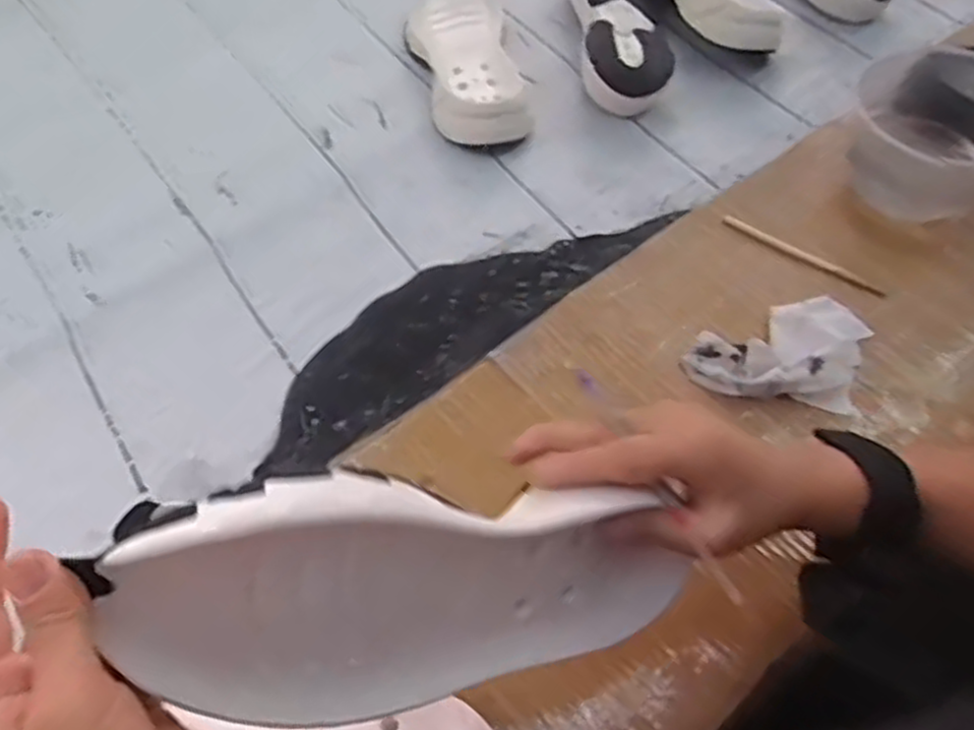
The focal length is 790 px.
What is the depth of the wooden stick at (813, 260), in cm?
60.8
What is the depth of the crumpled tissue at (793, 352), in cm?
55.1
